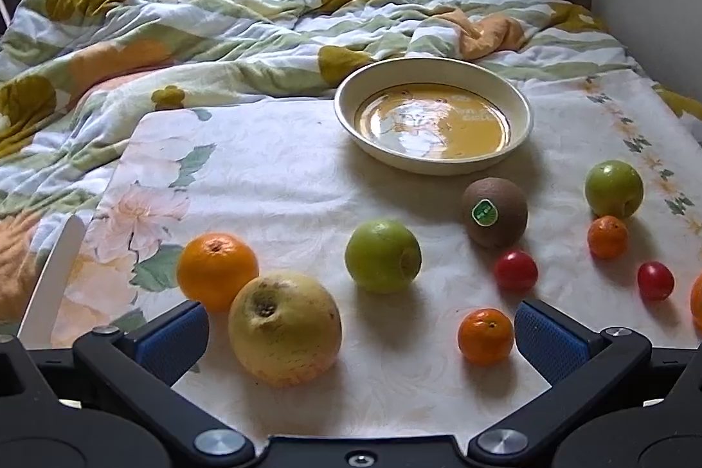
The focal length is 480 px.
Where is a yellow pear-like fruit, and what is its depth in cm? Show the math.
Pixel: (283, 319)
Endpoints: (274, 271), (294, 384)
Span in the image = √((294 - 274)² + (384 - 271)²) = 115 px
Actual span ≈ 6.7 cm
Depth = focal length × actual span / span in the image = 480 × 6.7 / 115 = 28.0 cm
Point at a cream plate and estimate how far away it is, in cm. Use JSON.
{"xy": [430, 116], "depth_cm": 49.2}
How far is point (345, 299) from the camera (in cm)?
33.3
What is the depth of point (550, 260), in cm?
35.4
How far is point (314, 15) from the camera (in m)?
1.191
